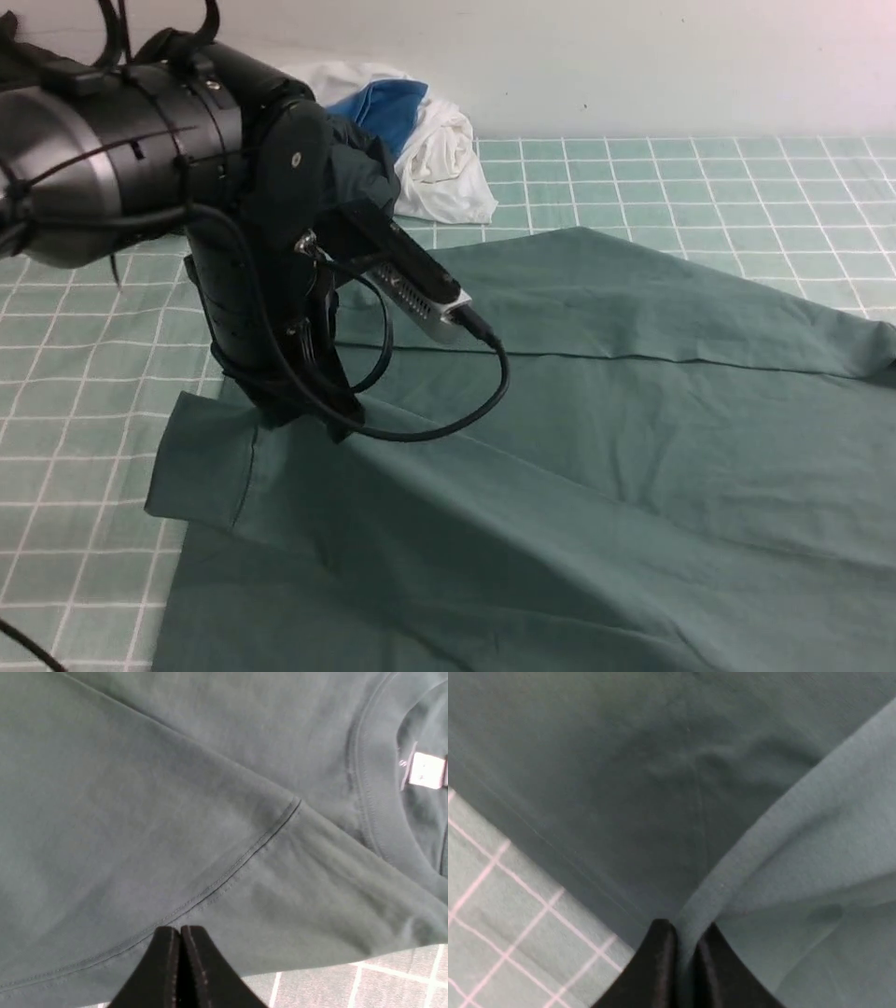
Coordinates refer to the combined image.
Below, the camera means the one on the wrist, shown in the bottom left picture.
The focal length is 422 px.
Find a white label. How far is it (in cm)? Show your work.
Pixel: (424, 770)
Endpoints: (424, 785), (431, 756)
Size in the image = sqrt((431 - 424)^2 + (785 - 756)^2) = 30 px
Physical size: about 2.0 cm
Depth = focal length * physical size / size in the image = 422 * 2.0 / 30 = 28.1 cm
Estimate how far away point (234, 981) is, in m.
0.085
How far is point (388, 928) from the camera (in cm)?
26.1
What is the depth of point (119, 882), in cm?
24.2
